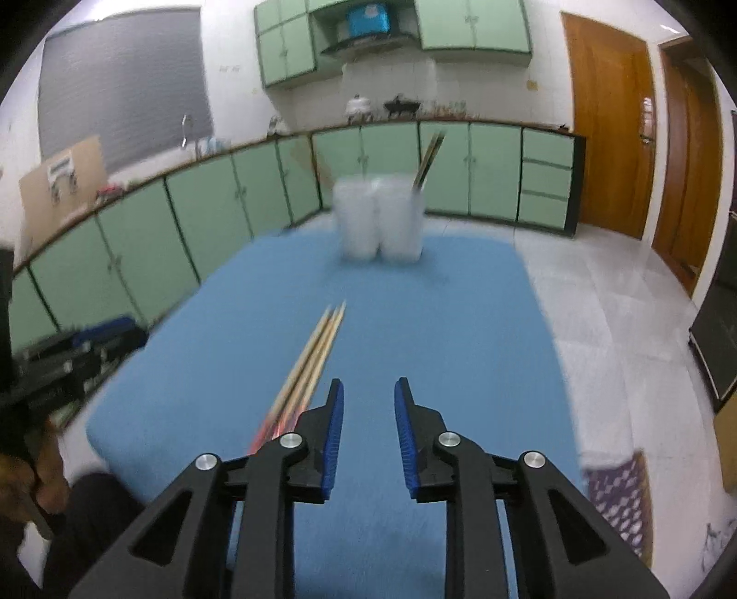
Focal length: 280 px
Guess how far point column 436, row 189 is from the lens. 190.8 centimeters
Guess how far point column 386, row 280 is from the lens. 40.8 centimeters
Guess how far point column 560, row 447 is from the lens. 17.9 centimeters
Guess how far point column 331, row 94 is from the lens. 216.4 centimeters
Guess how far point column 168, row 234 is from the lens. 120.0 centimeters
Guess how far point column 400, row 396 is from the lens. 11.1 centimeters
